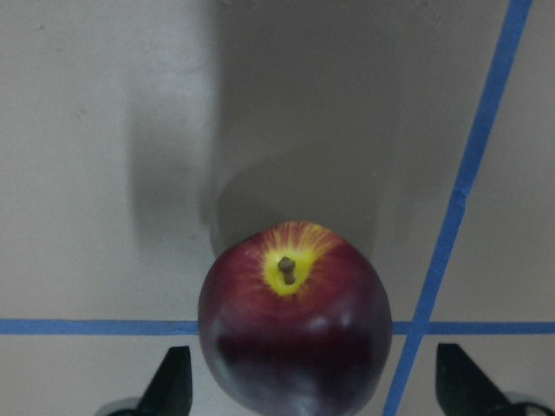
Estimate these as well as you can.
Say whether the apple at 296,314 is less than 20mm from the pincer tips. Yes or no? No
